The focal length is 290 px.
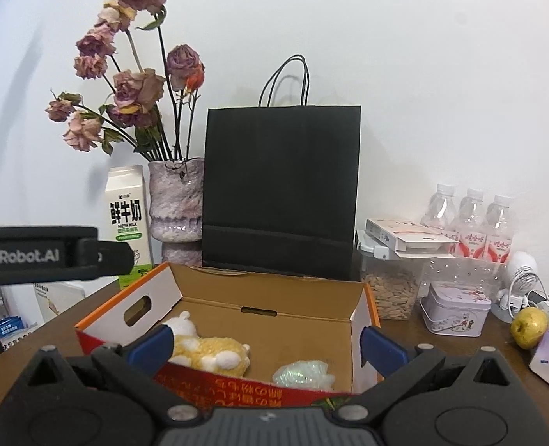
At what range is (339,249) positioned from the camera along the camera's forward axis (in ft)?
1.384

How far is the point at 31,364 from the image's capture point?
0.185 feet

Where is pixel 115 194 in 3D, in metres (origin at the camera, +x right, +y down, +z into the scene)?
(-0.281, -0.058, 0.459)

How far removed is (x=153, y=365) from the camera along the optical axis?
10.0 cm

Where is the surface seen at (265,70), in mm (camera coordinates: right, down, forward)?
(-16, -299, 508)

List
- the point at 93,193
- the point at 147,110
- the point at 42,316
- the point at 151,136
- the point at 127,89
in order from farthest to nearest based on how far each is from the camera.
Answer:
the point at 42,316 > the point at 93,193 > the point at 151,136 > the point at 147,110 > the point at 127,89

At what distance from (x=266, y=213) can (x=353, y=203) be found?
0.135 metres

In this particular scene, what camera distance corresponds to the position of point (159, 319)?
0.399 m

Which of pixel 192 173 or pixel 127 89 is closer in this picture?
pixel 127 89

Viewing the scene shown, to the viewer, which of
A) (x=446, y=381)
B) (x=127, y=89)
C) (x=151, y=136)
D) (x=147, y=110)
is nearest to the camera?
(x=446, y=381)

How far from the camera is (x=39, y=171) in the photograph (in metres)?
0.758

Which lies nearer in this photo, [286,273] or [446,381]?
[446,381]

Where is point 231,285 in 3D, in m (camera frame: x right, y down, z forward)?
(-0.068, 0.098, 0.448)

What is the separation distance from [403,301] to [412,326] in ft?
0.147

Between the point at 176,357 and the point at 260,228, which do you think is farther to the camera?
the point at 260,228

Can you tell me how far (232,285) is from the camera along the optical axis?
0.447 meters

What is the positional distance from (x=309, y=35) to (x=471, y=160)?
37.7 cm

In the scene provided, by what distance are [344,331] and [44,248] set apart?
1.321 ft

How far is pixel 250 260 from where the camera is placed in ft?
1.554

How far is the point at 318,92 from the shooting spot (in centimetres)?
49.5

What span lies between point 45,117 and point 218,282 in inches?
33.92

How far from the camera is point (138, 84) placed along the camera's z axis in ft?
1.181

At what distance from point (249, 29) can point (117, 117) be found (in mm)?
317
